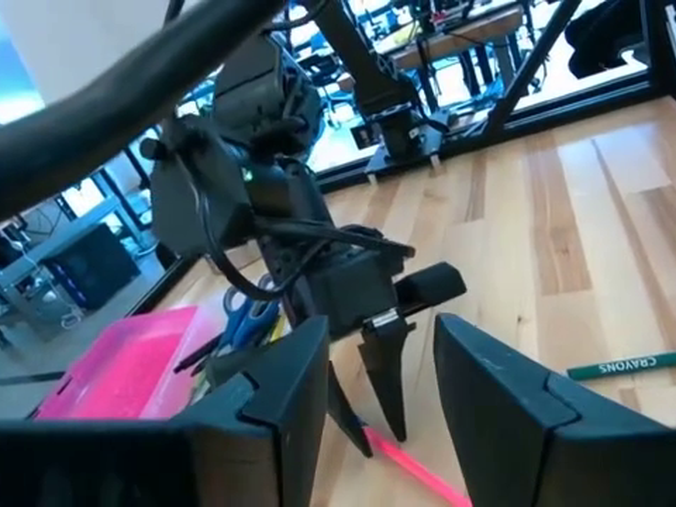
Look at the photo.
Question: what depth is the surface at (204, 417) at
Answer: The camera is 0.06 m from the surface at (204, 417).

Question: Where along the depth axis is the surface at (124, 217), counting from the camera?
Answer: It's about 3.74 m away.

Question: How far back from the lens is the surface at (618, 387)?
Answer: The surface at (618, 387) sits about 0.28 m away.

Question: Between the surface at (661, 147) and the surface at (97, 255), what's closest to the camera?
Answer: The surface at (661, 147), by the look of it.

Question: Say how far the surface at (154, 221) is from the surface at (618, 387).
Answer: Looks like 0.30 m.

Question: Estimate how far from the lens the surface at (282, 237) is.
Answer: The surface at (282, 237) sits about 0.28 m away.

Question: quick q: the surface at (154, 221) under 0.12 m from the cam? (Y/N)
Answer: N.

